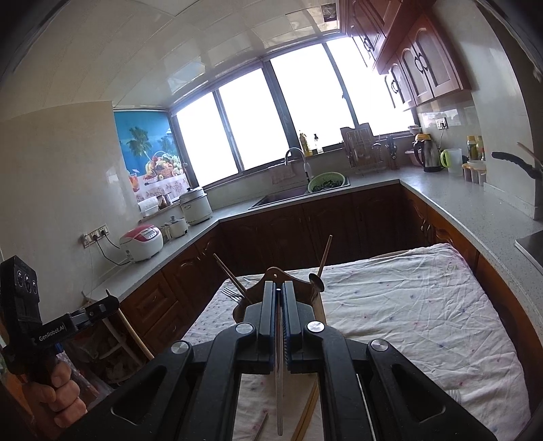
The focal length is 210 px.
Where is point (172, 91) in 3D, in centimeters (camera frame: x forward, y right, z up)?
(175.4, -117.4, 161.2)

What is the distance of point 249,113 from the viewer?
6.526ft

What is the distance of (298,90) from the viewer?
1758 mm

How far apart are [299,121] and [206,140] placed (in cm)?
111.6

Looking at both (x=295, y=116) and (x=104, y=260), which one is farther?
(x=295, y=116)

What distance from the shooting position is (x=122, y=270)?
119.0 centimetres

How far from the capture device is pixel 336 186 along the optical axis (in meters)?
1.514

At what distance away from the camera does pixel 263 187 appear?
6.803ft

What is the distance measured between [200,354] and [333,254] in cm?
154.2

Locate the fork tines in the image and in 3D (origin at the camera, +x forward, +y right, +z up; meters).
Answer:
(231, 292), at (0.672, -0.150, -0.201)

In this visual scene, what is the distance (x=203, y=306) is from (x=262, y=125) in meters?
1.828

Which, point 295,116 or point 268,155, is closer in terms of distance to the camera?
point 295,116

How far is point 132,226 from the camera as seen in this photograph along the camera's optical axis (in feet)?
4.785

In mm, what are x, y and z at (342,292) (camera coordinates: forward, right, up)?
(503, 171, -154)

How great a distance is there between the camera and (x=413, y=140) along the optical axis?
1434mm

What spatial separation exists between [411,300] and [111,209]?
187.2 cm

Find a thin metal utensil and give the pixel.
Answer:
(279, 390)

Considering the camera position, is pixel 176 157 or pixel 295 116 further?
pixel 176 157

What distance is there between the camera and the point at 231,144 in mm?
2162
